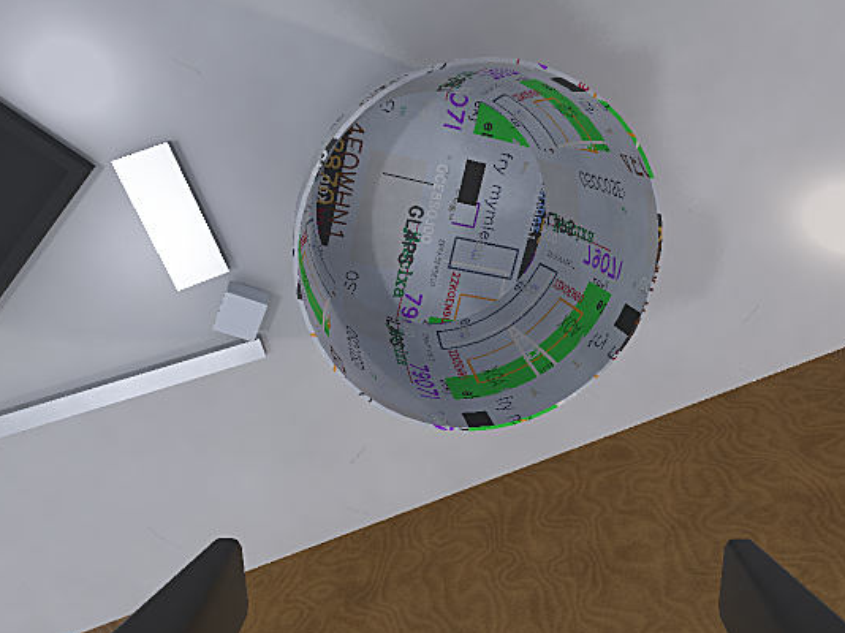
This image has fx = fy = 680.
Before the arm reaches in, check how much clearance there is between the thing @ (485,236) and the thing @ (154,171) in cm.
5
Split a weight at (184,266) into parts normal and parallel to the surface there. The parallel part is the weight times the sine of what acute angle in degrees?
0
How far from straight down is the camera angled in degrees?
21
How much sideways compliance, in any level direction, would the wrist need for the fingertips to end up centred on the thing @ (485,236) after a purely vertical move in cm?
6
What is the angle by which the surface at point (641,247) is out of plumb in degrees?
0
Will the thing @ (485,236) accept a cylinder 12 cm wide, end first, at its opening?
Yes.
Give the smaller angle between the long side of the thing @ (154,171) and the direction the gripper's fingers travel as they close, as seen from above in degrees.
73
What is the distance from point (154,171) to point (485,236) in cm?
20
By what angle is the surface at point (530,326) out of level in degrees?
83
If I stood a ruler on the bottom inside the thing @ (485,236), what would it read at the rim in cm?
12
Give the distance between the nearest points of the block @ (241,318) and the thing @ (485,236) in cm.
3
